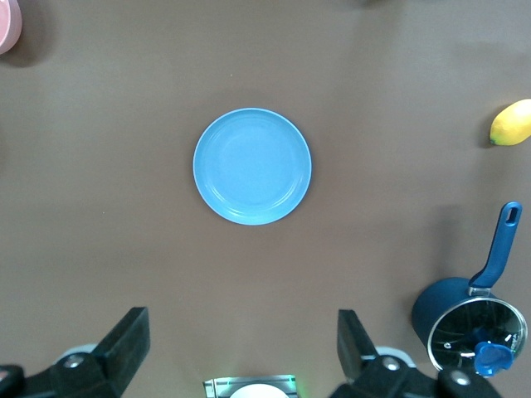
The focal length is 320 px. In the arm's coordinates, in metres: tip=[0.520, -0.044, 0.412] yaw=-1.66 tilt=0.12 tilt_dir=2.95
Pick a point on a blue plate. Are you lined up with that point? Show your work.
Blue plate: pixel (251, 157)
Spot straight below the gripper: (261, 178)
Gap right in the image ≈ -0.016 m
Gap up in the image ≈ 0.038 m
Image right, in the arm's axes = (cos(yaw), sin(yaw)) = (cos(-1.66), sin(-1.66)) = (-0.089, -0.996)
Image up, in the arm's axes = (-sin(yaw), cos(yaw)) = (0.996, -0.089)
Move = gap right · image right + gap up · image up = -0.016 · (-0.089, -0.996) + 0.038 · (0.996, -0.089) = (0.039, 0.013) m
Goal = tip + move = (0.520, -0.044) + (0.039, 0.013) = (0.559, -0.031) m
Distance to move = √(0.039² + 0.013²) = 0.041 m
Lined up (within 0.02 m)? 0.041 ≥ 0.02, so no
